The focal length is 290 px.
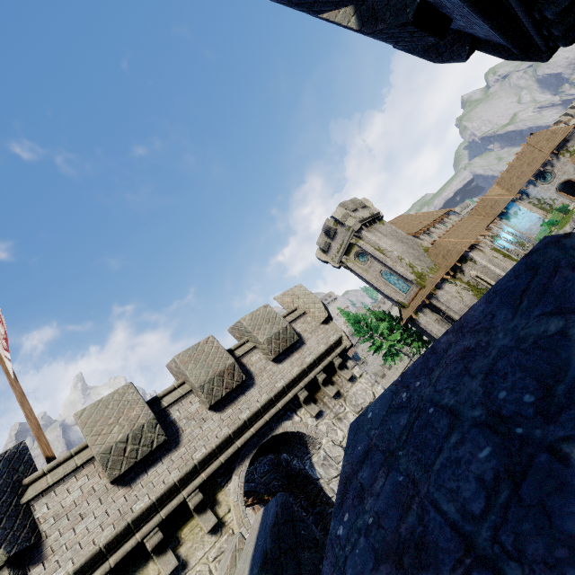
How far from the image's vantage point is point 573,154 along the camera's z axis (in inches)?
1374

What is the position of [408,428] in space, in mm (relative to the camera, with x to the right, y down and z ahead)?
(415, 482, 986)

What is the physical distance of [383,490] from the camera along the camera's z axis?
97cm

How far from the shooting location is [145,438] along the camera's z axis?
6887 mm

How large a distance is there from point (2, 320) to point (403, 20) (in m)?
10.4

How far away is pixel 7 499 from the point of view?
571 centimetres

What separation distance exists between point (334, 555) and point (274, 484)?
16.1m

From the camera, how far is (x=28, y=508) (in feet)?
19.1

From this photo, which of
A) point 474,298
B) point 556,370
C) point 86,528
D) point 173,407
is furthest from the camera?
point 474,298

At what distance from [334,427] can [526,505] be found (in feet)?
31.5

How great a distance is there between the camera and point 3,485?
5852 mm

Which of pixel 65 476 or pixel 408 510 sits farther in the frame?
pixel 65 476

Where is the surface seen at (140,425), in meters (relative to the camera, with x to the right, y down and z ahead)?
(-3.55, 3.33, 6.95)

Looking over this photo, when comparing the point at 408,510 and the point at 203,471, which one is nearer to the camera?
the point at 408,510

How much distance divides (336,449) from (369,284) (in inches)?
1193

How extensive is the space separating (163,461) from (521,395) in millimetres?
8304

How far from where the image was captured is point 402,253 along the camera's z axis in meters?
33.2

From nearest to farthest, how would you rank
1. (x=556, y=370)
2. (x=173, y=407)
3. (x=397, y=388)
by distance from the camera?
(x=556, y=370) → (x=397, y=388) → (x=173, y=407)

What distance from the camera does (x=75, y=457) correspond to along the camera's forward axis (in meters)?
6.66

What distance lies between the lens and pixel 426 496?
2.46ft

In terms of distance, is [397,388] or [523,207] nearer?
[397,388]

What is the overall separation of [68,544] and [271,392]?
534 centimetres

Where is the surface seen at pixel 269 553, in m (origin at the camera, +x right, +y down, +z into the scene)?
(-0.15, 2.22, 2.40)
